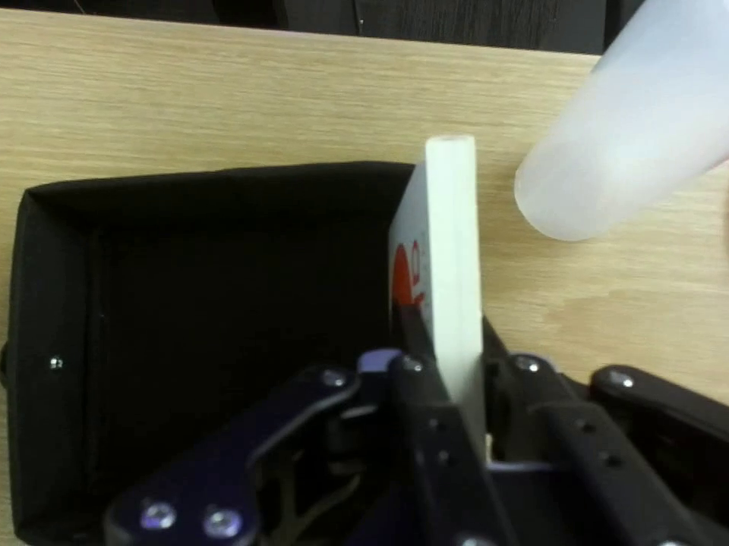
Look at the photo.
Operator: Now find how far the point at x=677, y=158 is from the point at x=314, y=295.
A. 6.3 in
B. 9.6 in
Robot: A
Operator: Given the box near x=48, y=296 and the point at x=677, y=158, return the one farther from the camera.
A. the point at x=677, y=158
B. the box near x=48, y=296
Robot: B
Operator: Is the point at x=314, y=295 less than 5 in from the camera?
A. No
B. Yes
Robot: A
Operator: Does the point at x=437, y=445 sit beyond the 1.8 in mark from the camera?
A. Yes
B. No
Robot: A
Operator: How far is the point at x=534, y=399 from where the picture was taken?
A. 4.4 in
B. 2.4 in
C. 1.3 in
D. 0.7 in
Robot: A
Operator: Determine the distance from the point at x=285, y=108 to the box near x=48, y=296.
A. 5.8 in
B. 23.7 in
C. 9.2 in
D. 14.8 in
Robot: A
